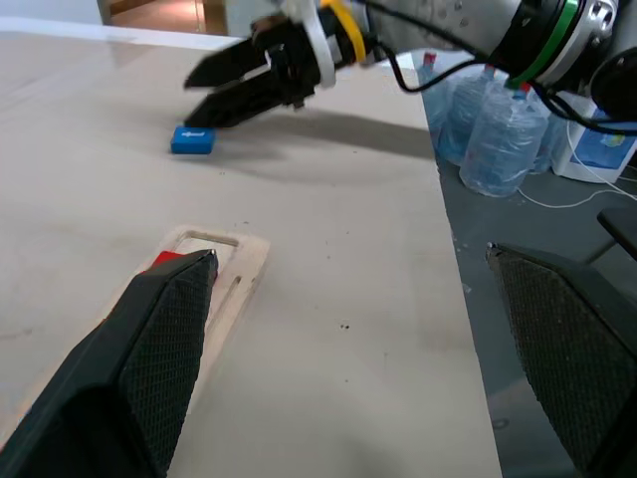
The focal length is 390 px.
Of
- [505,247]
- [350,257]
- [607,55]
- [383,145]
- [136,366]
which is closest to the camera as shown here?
[136,366]

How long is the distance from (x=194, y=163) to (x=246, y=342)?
6.76 inches

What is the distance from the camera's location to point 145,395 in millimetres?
63

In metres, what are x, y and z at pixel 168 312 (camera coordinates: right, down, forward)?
(-0.028, 0.013, 0.072)

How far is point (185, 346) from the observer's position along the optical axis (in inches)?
3.13

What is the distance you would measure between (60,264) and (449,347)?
0.21 metres

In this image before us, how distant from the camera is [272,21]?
278 millimetres

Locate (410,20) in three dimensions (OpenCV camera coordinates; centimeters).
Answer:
(6.2, -15.5, 27.3)

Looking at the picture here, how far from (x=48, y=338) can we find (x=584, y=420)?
7.82 inches

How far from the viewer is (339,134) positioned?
35.8 cm

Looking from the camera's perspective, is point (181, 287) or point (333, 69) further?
point (333, 69)

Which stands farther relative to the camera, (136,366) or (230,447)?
(230,447)

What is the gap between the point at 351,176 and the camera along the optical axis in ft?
0.99

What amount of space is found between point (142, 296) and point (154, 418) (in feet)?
0.07

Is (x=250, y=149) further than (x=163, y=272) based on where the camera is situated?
Yes

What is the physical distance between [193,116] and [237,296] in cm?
18.6

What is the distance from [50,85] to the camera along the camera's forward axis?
1.355 ft

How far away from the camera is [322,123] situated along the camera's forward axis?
372 mm

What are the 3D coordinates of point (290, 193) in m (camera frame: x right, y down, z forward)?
(-0.022, -0.033, 0.275)

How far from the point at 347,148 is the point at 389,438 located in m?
0.24

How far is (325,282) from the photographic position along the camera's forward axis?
21.2 cm

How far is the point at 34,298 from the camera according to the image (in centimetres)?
18.9

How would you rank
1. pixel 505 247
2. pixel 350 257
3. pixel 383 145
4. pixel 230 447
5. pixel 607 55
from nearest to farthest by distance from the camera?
pixel 505 247 → pixel 230 447 → pixel 350 257 → pixel 607 55 → pixel 383 145
